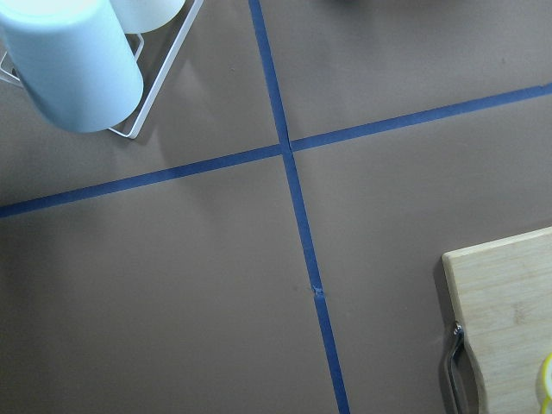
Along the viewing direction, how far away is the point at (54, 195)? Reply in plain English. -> In camera coordinates, the point at (54, 195) has a depth of 37.0 cm.
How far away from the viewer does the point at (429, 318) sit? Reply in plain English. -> The scene depth at the point at (429, 318) is 36.7 cm.
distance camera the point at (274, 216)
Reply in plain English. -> The photo places the point at (274, 216) at a depth of 36.7 cm.
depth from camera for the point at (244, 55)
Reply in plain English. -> The distance between the lens and the point at (244, 55) is 36.2 cm.
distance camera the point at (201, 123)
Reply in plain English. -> From the viewpoint of this photo, the point at (201, 123) is 36.5 cm away.
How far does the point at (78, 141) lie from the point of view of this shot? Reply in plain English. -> The scene depth at the point at (78, 141) is 36.8 cm.
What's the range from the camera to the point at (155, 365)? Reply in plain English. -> The point at (155, 365) appears at a camera distance of 37.3 cm.
